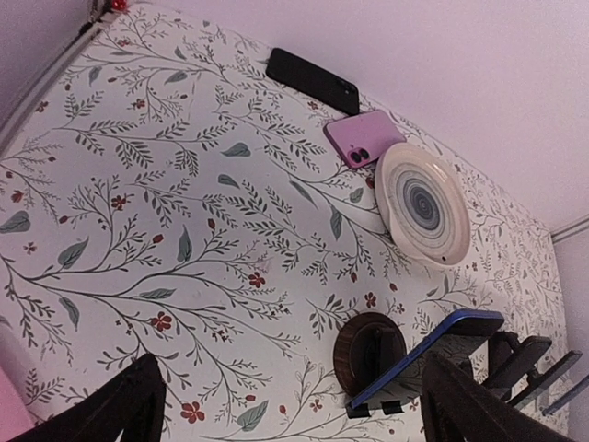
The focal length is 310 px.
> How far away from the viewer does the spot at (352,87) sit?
That's 44 cm.
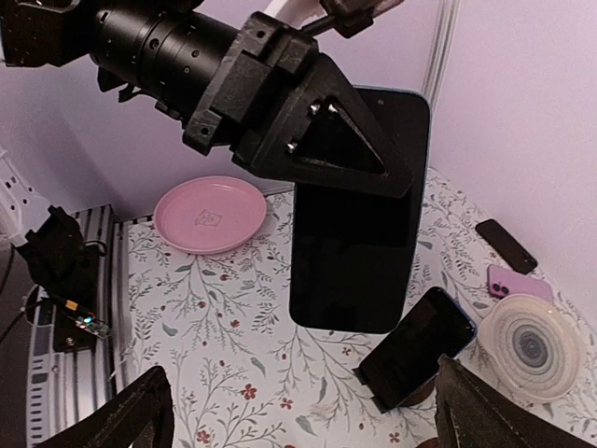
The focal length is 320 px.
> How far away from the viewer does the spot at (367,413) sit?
That's 32 cm.
